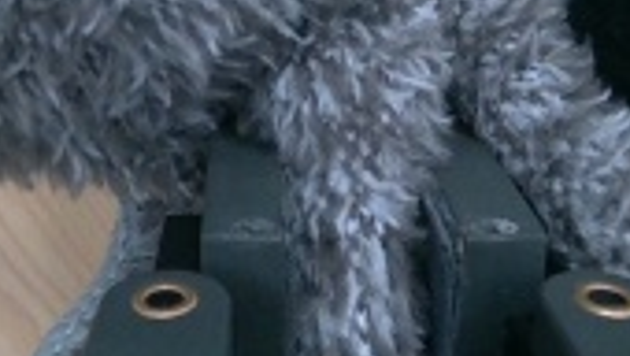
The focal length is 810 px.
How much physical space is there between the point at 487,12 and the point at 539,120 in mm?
18

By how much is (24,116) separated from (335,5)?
0.129 ft

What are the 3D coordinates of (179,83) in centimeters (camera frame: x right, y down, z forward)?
(-1.6, -1.1, 9.4)

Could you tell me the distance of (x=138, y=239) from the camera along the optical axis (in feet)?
0.36

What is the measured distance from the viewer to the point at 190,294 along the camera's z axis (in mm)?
73

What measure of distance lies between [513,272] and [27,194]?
12.6 centimetres

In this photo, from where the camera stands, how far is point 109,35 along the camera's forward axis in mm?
91

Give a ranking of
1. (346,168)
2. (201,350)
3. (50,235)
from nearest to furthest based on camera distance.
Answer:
(201,350), (346,168), (50,235)

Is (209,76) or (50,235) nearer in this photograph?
(209,76)

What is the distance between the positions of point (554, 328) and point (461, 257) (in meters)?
0.01

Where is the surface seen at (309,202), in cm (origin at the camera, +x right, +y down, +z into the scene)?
(-0.1, 0.2, 8.6)

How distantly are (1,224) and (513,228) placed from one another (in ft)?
0.41

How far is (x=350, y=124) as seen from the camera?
0.09m

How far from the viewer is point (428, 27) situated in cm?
9.6

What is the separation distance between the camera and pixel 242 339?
79mm

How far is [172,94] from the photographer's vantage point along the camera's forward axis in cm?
9.4

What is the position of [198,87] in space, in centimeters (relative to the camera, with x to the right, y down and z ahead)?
(-1.4, -1.1, 9.4)

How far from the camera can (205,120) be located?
0.10 meters

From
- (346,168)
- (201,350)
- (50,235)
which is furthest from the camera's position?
(50,235)

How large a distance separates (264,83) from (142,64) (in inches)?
0.57

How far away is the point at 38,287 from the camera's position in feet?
0.54

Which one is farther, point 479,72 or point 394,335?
point 479,72

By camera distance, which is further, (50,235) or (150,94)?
(50,235)
